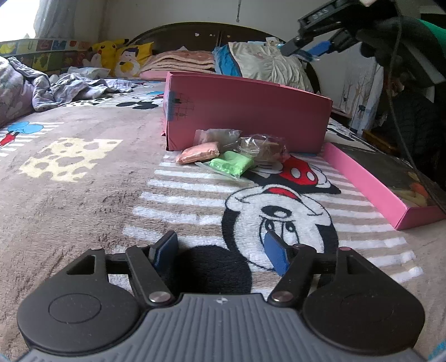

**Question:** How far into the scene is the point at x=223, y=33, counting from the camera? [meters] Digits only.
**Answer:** 1.45

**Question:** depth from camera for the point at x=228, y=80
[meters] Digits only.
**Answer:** 0.25

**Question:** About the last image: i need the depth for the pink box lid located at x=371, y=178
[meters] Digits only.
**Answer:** 0.23

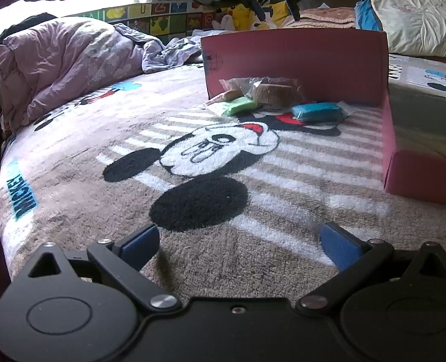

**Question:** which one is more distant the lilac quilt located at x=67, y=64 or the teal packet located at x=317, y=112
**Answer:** lilac quilt

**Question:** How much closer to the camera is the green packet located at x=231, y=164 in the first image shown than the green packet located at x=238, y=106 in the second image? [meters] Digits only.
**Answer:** 0.07

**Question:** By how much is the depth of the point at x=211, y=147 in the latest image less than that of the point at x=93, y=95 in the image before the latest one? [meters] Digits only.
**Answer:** 0.38

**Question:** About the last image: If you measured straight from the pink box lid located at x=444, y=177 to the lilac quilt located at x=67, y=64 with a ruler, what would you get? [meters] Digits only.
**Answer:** 1.00

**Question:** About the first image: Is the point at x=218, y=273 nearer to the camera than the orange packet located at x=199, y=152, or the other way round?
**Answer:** point at x=218, y=273

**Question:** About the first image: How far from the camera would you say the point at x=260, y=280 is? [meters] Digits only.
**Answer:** 0.13

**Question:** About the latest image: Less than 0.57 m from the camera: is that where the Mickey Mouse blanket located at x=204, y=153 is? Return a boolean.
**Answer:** true

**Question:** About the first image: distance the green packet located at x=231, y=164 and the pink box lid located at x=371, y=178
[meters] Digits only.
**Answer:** 0.19

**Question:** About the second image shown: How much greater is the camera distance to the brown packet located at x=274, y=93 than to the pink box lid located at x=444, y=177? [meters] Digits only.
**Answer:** 0.17

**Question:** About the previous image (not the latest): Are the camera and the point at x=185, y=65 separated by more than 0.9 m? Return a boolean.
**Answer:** true

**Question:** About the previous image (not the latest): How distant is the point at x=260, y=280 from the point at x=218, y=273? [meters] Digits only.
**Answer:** 0.03

